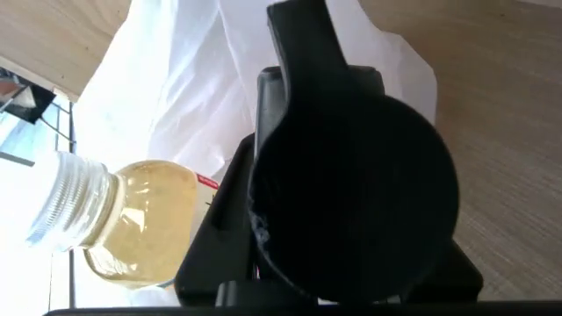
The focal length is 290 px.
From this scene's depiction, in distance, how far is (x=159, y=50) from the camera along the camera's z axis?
0.183 metres

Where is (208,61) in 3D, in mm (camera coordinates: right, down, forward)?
(-56, -75, 224)

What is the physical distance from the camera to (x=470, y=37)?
0.739 feet

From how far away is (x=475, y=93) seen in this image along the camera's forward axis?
0.672 ft

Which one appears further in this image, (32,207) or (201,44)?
(201,44)

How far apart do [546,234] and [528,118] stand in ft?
0.241

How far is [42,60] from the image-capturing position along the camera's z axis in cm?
44.3

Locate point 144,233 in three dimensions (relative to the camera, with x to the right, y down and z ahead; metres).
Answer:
(-0.060, 0.034, 0.127)

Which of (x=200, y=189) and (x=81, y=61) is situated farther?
(x=81, y=61)

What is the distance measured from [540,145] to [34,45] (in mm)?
604

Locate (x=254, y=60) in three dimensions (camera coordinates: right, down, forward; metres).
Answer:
(-0.020, -0.077, 0.226)

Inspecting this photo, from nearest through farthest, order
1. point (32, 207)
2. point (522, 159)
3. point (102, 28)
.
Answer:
point (32, 207) < point (522, 159) < point (102, 28)

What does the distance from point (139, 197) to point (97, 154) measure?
0.327 ft

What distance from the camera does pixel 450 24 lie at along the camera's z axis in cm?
24.0

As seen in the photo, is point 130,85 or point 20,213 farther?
point 130,85

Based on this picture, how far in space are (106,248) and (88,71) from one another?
0.469 m

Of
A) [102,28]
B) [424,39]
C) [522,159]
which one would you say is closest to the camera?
[522,159]

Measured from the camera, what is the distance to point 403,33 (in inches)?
10.37

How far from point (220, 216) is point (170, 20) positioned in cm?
14.3

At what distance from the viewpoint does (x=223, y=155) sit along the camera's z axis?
28.6 cm

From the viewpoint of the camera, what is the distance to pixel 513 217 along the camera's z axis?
16.4 centimetres

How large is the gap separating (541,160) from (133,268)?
0.229 metres

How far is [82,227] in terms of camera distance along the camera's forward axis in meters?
0.115
